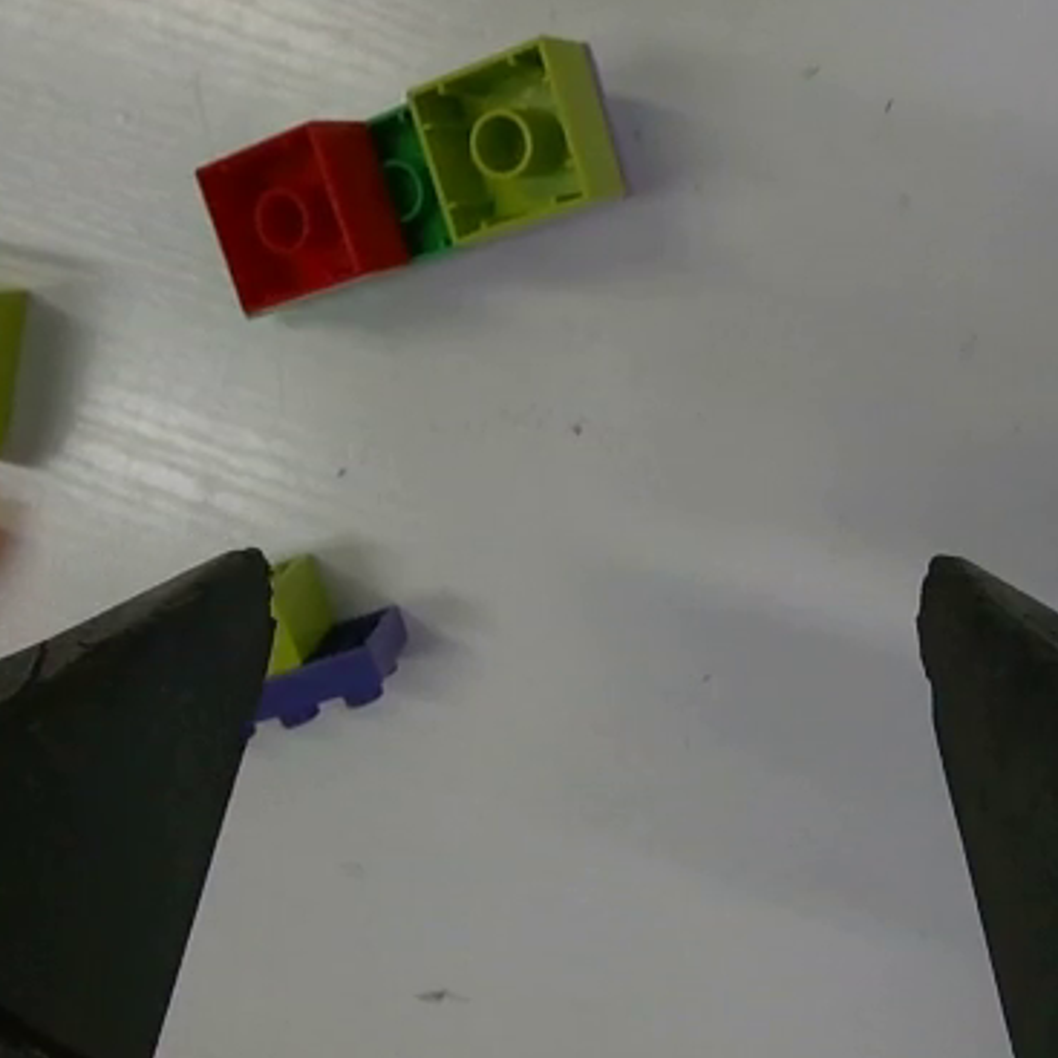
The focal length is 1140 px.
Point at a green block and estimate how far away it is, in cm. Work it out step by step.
Pixel: (514, 128)
Edges: (429, 163), (603, 110)
Span in pixels = √((603 - 429)² + (163 - 110)²) = 182 px
True span ≈ 3.6 cm
Depth = focal length × true span / span in pixels = 1140 × 3.6 / 182 = 22.5 cm
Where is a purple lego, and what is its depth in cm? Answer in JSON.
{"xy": [356, 658], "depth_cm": 25.5}
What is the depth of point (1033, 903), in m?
0.107
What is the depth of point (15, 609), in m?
0.283
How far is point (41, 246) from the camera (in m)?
0.269
